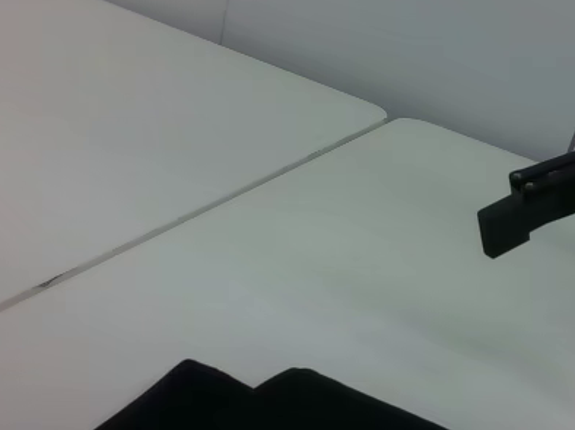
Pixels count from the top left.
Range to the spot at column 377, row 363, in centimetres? approx. 45.8 centimetres
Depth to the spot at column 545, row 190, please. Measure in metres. approx. 0.363 metres
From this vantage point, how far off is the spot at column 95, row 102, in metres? approx. 0.697 metres
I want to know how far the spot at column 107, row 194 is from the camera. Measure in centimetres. approx. 56.4 centimetres
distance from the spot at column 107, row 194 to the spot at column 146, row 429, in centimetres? approx. 23.1 centimetres
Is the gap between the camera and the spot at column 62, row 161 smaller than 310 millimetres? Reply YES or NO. NO
